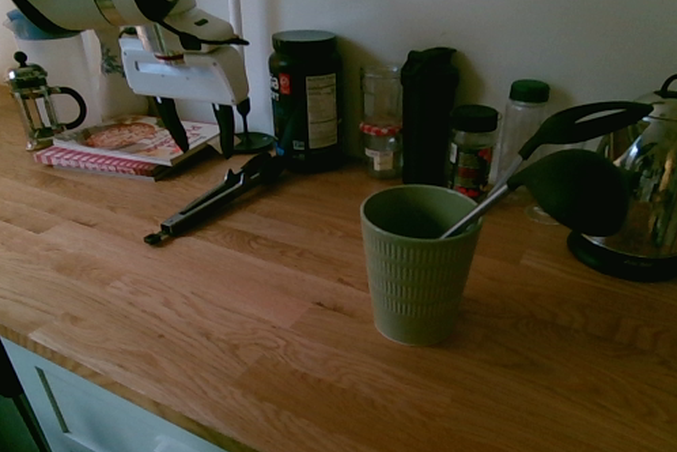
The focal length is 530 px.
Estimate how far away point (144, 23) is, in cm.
62.0
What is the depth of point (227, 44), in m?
0.73
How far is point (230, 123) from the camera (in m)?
0.81
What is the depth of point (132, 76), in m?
0.80
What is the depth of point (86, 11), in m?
0.60
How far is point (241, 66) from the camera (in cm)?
74.1
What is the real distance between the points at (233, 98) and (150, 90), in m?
0.15
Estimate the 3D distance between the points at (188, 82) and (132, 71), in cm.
10.0
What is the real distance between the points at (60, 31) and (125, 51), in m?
0.14
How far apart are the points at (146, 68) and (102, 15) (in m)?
0.18
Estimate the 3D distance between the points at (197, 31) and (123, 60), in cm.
16.3
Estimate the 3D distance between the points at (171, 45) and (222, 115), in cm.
11.5
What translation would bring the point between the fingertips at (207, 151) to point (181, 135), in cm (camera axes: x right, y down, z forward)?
-4.0, -2.5, -0.4
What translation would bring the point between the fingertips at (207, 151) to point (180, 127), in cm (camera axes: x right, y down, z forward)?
-4.0, -3.7, -1.0
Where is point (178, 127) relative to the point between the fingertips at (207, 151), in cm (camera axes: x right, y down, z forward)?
-4.2, -3.6, -1.3
